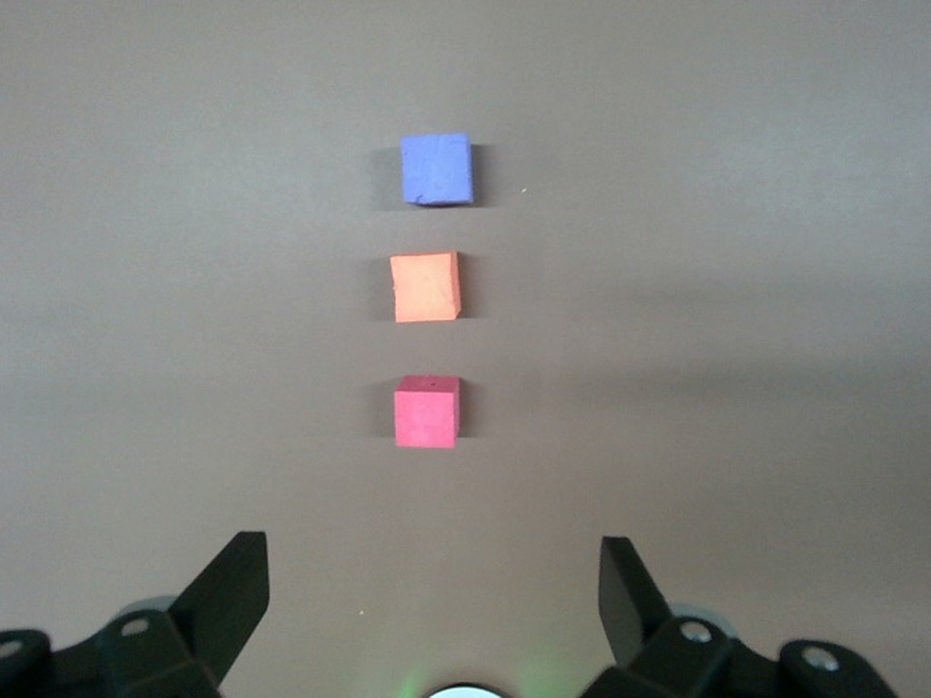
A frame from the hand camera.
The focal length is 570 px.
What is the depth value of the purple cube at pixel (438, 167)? about 20.3 inches
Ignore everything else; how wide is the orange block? about 2.5 inches
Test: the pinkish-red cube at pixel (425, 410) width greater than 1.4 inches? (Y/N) Y
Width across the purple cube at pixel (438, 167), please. about 2.6 inches
